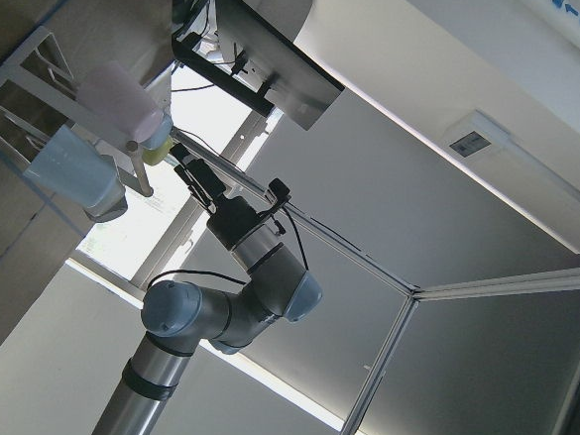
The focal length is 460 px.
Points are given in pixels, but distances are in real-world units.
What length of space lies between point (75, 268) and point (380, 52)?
1.910m

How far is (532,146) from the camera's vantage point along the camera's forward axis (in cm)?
243.6

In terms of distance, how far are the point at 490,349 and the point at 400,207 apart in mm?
1006

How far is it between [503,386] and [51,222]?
268.9 centimetres

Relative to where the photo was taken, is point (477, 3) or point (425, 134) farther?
point (425, 134)

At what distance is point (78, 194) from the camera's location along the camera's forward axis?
548 millimetres

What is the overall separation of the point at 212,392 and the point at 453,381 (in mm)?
1392

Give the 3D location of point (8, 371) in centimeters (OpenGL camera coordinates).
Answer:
(-131.5, -71.9, -214.0)

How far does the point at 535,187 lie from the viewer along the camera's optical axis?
2.652 meters

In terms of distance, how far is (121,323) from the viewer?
7.451 feet

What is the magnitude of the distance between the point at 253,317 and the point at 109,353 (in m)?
1.833

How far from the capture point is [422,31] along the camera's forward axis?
2182 millimetres

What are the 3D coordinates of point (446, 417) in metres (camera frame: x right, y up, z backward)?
(0.902, -1.154, -2.618)

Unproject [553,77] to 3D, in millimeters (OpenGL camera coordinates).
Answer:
(1255, 665, -2193)

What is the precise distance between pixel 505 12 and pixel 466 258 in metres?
1.378

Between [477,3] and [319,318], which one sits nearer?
[477,3]

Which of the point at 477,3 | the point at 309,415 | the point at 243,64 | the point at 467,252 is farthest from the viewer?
the point at 467,252

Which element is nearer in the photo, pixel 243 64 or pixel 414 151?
pixel 243 64

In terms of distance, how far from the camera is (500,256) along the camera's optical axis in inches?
113.03

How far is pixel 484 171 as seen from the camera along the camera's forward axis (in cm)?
279.0

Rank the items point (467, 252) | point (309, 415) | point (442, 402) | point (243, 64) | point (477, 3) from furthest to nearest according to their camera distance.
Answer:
point (467, 252) → point (442, 402) → point (309, 415) → point (477, 3) → point (243, 64)

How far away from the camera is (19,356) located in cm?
215.8

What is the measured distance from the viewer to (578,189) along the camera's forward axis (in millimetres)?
2533
